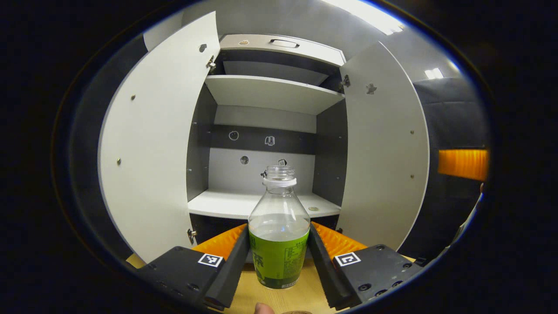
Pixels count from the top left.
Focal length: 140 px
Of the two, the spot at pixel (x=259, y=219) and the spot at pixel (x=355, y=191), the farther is the spot at pixel (x=355, y=191).
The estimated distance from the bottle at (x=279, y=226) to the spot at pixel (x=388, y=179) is 10.8 in.
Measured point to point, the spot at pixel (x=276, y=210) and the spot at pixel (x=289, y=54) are 22.2 in apart.
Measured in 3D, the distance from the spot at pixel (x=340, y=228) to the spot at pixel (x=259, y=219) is 14.6 in.
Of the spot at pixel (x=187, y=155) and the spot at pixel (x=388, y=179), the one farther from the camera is the spot at pixel (x=187, y=155).
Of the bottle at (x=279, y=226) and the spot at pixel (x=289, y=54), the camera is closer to the bottle at (x=279, y=226).
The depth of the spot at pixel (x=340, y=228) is 14.1 in.
